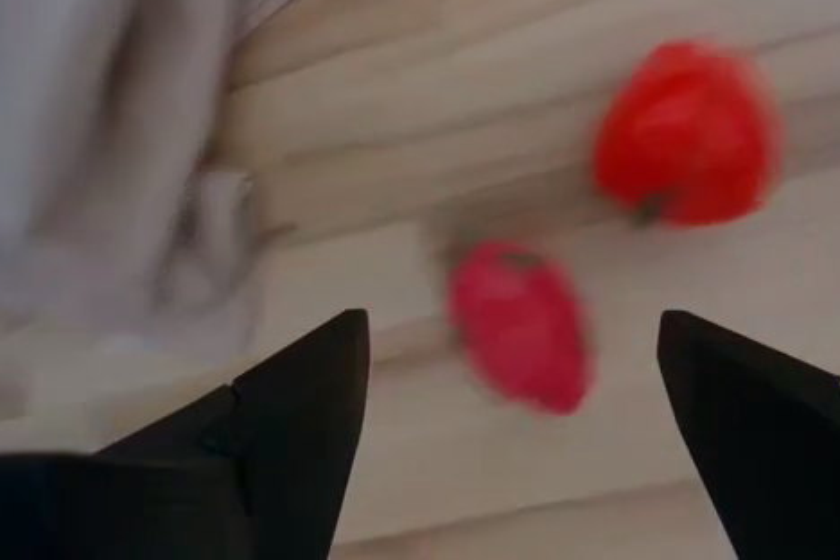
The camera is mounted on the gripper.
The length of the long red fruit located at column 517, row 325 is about 0.066 meters.
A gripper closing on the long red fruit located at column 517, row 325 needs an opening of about 0.042 meters.
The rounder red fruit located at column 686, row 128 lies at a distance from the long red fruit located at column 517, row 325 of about 0.082 meters.
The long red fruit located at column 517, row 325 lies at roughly 0.196 meters from the camera.
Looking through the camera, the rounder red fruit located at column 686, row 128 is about 0.173 meters away.
